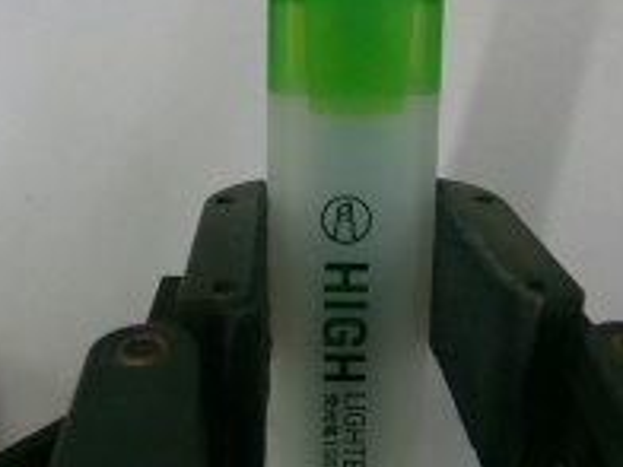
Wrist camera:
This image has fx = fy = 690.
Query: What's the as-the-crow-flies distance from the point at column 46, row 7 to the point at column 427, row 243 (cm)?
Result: 17.7cm.
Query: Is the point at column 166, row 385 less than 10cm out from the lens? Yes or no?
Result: Yes.
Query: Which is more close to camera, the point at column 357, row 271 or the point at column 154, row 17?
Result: The point at column 357, row 271.
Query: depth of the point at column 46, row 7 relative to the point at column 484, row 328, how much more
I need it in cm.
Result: 13.7cm.
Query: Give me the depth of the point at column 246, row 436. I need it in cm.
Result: 7.5cm.
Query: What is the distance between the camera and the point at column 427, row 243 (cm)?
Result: 9.3cm.
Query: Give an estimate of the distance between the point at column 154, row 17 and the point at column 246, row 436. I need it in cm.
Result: 16.4cm.
